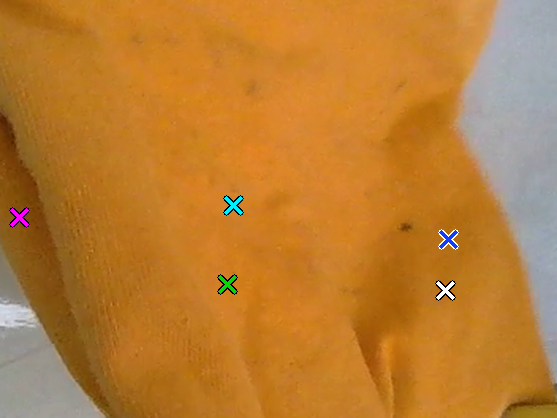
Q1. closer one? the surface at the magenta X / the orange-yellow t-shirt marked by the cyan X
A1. The surface at the magenta X

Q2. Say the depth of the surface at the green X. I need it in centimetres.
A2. Roughly 17.0 centimetres

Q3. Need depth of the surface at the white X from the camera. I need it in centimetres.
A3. Roughly 21.2 centimetres

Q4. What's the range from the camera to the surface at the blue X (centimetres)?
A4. Roughly 22.2 centimetres

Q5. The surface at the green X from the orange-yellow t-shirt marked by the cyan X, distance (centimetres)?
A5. Roughly 2.3 centimetres

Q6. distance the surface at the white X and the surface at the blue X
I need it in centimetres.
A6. Roughly 1.9 centimetres

